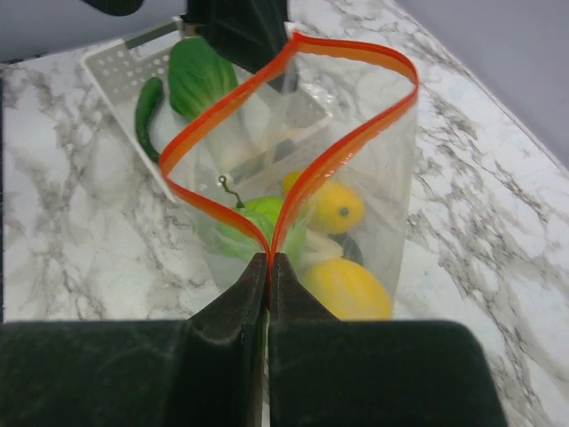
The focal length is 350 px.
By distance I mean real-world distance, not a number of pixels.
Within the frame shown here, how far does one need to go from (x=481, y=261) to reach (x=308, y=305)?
38.5 cm

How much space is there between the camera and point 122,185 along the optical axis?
0.461 metres

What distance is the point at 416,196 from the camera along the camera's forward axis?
44.9 centimetres

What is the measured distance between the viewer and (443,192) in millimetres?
451

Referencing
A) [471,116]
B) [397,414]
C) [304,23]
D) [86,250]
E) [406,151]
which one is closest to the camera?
[397,414]

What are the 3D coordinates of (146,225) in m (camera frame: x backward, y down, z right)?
(-0.431, 0.012, -0.174)

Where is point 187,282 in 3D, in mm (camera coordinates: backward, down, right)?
(-395, 76, -113)

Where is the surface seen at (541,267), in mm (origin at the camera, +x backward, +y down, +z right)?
(-400, 60, 296)

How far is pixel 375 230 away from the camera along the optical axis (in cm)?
41.6

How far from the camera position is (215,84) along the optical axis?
1.491ft

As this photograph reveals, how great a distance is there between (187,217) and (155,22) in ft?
1.491

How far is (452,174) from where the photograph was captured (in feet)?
1.526

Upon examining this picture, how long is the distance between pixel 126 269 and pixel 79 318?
0.225 ft

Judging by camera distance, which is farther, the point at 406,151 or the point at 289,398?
the point at 406,151

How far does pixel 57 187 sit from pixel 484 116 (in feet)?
2.014

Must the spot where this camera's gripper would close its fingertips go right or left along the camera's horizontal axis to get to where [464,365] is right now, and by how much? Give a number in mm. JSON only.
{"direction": "right", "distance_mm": 22}

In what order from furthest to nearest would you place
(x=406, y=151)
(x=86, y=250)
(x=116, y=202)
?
(x=406, y=151) > (x=116, y=202) > (x=86, y=250)

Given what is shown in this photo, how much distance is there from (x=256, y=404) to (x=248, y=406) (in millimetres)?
10

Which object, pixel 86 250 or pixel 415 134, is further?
pixel 415 134

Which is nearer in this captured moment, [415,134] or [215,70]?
[215,70]

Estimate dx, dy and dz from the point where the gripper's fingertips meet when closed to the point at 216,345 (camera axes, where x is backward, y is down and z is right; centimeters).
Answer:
(10.7, -0.4, -0.2)

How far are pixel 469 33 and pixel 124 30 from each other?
0.615m

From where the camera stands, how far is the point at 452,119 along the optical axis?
1.690ft

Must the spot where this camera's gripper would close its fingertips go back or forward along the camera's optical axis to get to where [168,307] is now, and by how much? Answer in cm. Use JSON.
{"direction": "forward", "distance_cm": 23.2}

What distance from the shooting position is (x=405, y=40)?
608 mm

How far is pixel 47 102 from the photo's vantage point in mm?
537

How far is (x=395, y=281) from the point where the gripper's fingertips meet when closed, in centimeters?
27.6
